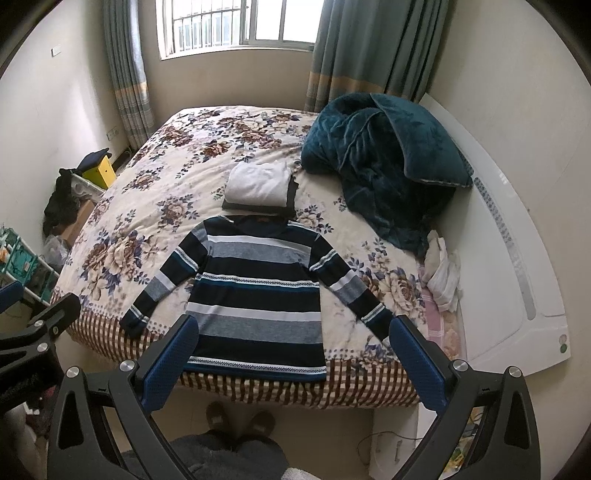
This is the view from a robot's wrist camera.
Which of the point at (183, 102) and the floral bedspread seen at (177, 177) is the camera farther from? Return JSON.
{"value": "point at (183, 102)"}
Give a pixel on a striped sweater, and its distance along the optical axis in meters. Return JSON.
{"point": [255, 292], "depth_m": 0.677}
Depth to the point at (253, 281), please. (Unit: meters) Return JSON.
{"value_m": 0.693}
